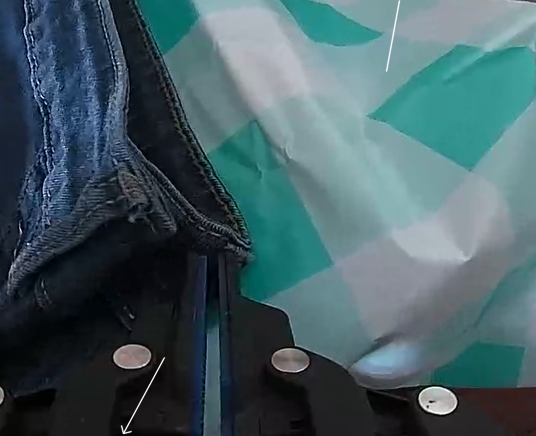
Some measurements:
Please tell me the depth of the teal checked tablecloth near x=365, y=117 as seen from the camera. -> 16.7 centimeters.
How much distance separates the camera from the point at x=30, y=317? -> 12.3 centimeters.
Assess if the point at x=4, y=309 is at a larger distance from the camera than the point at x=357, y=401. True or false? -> True.
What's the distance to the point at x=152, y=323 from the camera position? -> 9.2 centimeters.
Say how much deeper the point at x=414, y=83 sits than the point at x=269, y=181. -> 3.2 centimeters.
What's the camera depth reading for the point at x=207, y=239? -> 12.6 centimeters.
